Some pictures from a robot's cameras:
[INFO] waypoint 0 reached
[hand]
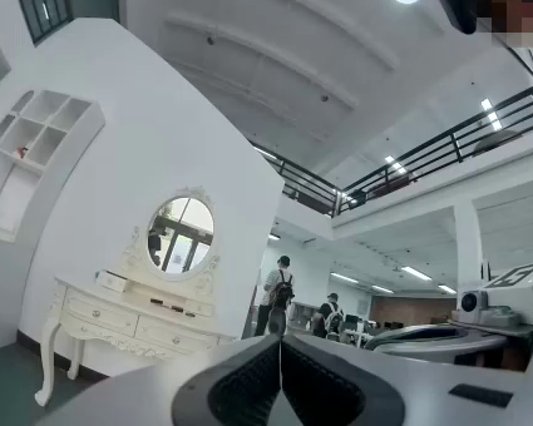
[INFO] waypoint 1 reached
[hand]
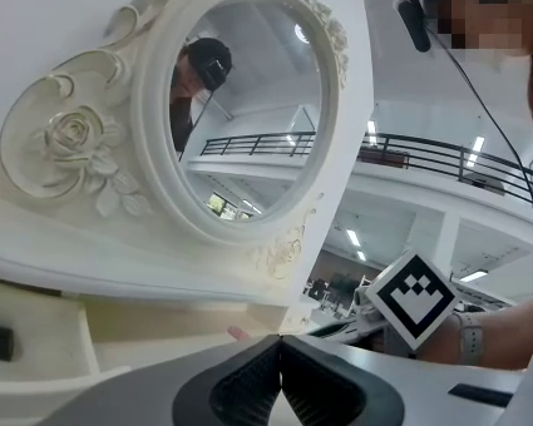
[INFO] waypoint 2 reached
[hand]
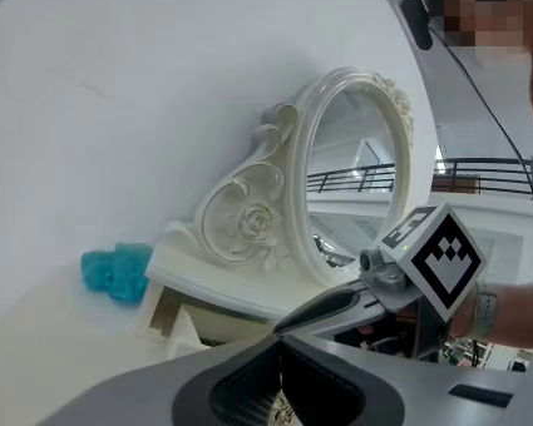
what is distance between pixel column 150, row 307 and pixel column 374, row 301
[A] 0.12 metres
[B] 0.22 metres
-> B
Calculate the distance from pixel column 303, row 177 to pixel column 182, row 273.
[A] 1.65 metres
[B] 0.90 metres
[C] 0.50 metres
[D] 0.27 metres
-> D
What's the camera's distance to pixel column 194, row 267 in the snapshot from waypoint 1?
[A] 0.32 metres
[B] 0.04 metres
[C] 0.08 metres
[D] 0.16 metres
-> A
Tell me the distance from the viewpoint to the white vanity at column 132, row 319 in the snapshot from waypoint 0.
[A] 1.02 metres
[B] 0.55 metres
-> B
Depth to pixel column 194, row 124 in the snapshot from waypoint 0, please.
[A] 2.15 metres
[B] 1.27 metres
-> B
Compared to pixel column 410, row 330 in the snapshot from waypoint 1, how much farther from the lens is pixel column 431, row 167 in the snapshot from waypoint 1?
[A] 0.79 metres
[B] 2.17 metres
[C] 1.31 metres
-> B
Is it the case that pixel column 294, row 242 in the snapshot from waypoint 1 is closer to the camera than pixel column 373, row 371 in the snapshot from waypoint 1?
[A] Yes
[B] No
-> B
